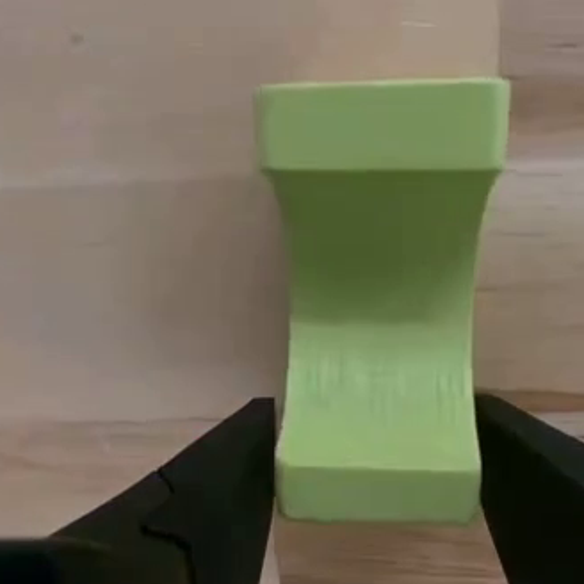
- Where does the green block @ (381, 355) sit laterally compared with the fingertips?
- Close to 0.2cm to the left.
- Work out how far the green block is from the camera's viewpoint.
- The green block sits about 9.0cm away.
